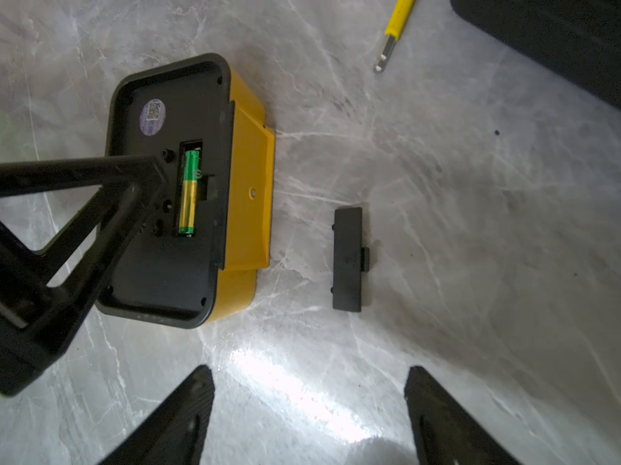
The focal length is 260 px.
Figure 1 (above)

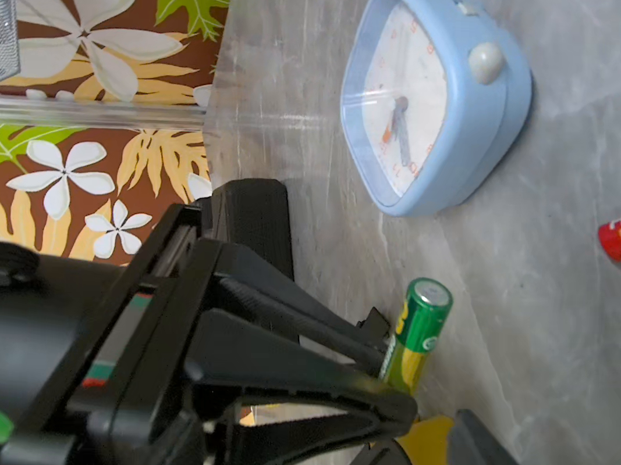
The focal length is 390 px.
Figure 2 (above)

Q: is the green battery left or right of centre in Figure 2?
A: right
